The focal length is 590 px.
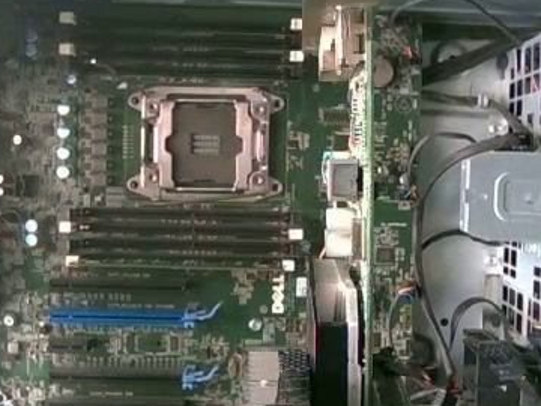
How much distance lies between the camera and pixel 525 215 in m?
0.313

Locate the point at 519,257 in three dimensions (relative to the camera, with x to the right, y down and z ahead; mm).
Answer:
(162, 36, 374)

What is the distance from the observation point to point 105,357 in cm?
40.9

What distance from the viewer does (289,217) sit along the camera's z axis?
39.6 centimetres

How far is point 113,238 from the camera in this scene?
0.400 m

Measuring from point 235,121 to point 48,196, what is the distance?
0.134 meters

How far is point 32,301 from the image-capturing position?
409 mm

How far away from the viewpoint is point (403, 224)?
396mm

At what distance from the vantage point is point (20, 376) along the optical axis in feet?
1.353

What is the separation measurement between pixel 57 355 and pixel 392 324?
0.746 feet

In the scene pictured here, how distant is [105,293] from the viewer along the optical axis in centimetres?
40.4

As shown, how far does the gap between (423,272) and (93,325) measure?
8.91 inches

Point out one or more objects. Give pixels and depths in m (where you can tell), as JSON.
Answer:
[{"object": "motherboard", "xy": [164, 272], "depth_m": 0.401}, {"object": "gpu", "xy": [352, 170]}]

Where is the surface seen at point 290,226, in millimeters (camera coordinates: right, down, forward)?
(14, 15, 394)

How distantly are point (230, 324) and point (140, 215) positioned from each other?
0.094 meters
